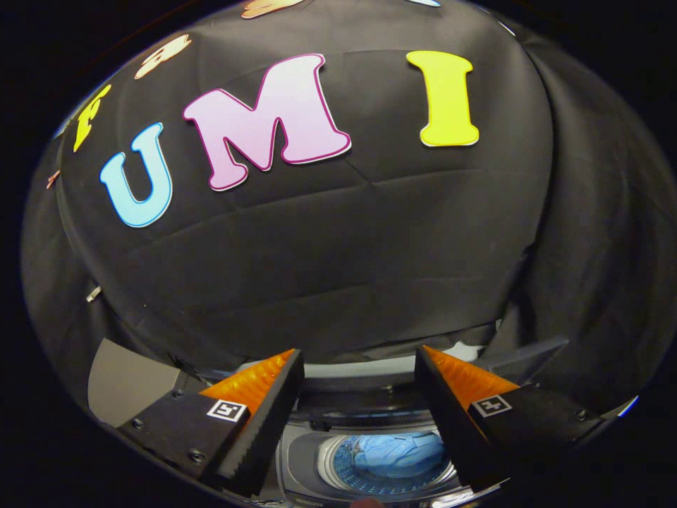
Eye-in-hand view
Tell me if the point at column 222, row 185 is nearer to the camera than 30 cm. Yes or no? No
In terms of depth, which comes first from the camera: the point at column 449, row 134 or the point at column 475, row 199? The point at column 449, row 134
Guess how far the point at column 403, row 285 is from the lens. ~68.4 cm
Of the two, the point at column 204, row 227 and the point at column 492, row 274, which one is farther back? The point at column 492, row 274
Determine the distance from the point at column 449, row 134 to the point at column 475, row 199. ~20.9 cm
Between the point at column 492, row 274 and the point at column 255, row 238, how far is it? ~76.3 cm
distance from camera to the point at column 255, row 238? ~58.3 cm
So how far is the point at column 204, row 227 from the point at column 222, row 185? ~14.8 cm
